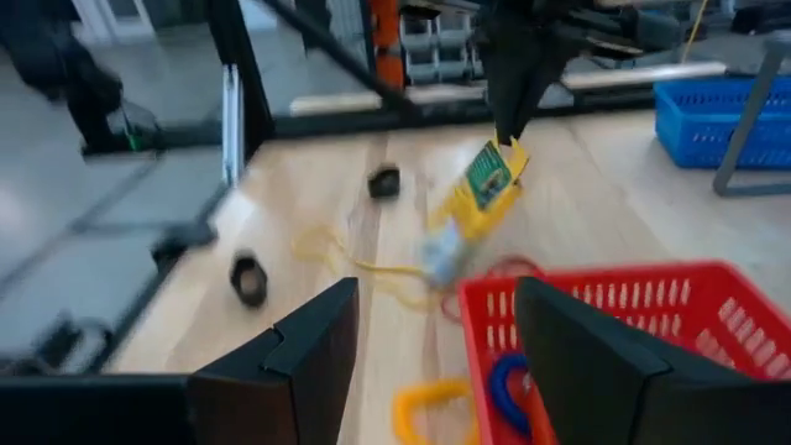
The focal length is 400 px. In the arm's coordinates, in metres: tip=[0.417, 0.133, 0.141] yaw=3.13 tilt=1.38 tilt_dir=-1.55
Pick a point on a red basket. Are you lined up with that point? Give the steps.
Red basket: at (690, 302)
Going straight down, the gripper lands: below the picture
Offset right in the picture ≈ 0.147 m
Offset up in the picture ≈ 0.093 m
Picture right, in the arm's axes = (cos(yaw), sin(yaw)) = (cos(3.13), sin(3.13)) = (-1.000, 0.012)
Picture up, in the arm's axes = (-sin(yaw), cos(yaw)) = (-0.012, -1.000)
Move = offset right × picture right + offset up × picture up = 0.147 × (-1.000, 0.012) + 0.093 × (-0.012, -1.000) = (-0.148, -0.091) m
Goal = tip + move = (0.417, 0.133) + (-0.148, -0.091) = (0.269, 0.042) m
Distance to move = √((-0.148)² + (-0.091)²) = 0.174 m
Lined up (within 0.02 m)? 0.174 ≥ 0.02, so no
